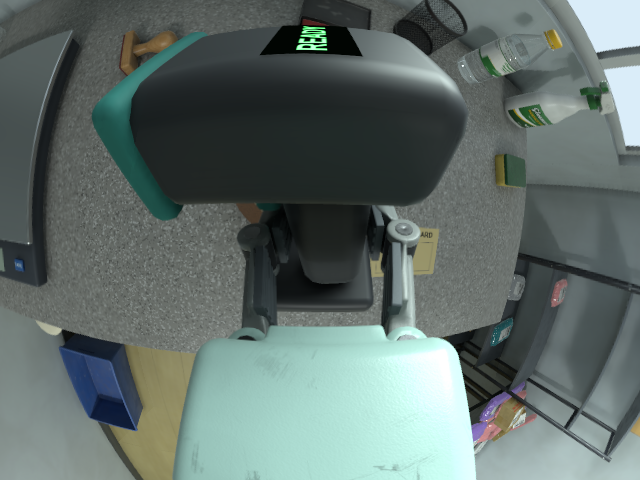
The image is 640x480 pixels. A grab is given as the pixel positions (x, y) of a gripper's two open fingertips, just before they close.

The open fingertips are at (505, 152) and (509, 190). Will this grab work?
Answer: Yes

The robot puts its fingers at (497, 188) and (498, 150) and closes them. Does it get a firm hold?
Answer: Yes

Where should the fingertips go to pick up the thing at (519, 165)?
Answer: [[506, 152], [508, 191]]

